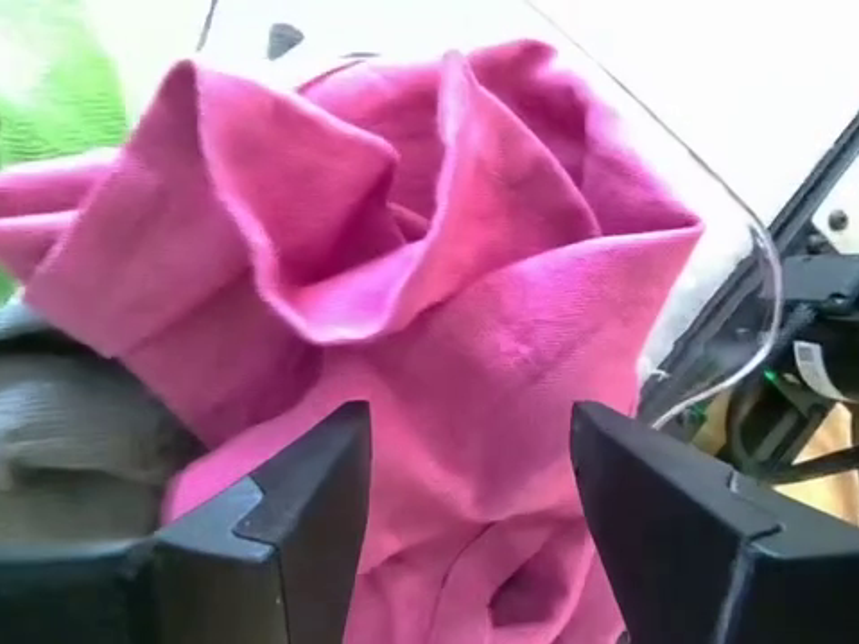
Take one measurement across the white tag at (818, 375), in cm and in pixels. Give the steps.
Real size ≈ 2.5 cm
Endpoints: (799, 341), (830, 397)
Size in pixels = sqrt((830 - 799)^2 + (397 - 341)^2) = 64 px
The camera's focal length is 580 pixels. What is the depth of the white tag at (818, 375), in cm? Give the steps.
Depth = focal length * real size / size in pixels = 580 * 2.5 / 64 = 22.7 cm
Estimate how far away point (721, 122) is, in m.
0.269
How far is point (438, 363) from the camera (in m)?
0.131
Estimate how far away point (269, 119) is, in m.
0.114
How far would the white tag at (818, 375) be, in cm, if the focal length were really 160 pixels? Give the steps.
Depth = focal length * real size / size in pixels = 160 * 2.5 / 64 = 6.2 cm
